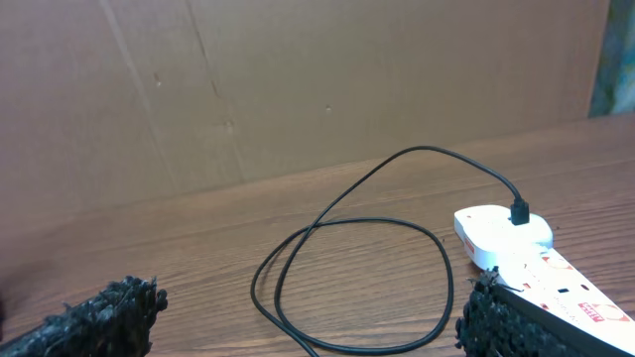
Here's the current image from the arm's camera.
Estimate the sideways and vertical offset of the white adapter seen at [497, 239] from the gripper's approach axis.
The sideways and vertical offset from the gripper's axis to the white adapter seen at [497, 239] is 16.4cm to the right and 10.0cm down.
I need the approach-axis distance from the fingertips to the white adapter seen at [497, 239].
Only counting the approach direction, the white adapter seen at [497, 239] is forward of the fingertip plane by 16.9cm.
